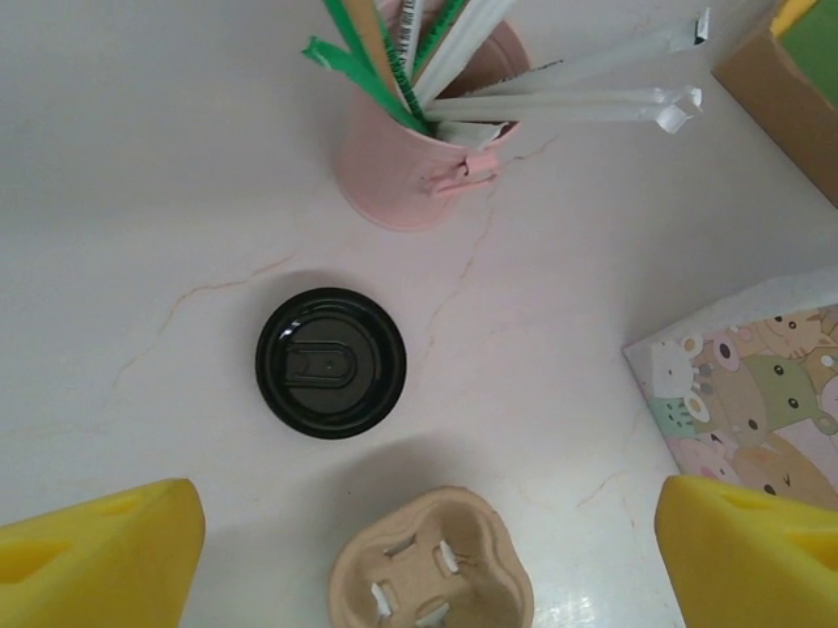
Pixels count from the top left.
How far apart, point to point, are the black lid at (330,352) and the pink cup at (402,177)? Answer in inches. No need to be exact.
4
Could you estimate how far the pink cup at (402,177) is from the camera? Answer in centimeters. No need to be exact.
29
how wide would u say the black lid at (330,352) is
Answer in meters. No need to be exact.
0.09
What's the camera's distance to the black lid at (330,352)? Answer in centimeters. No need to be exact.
32
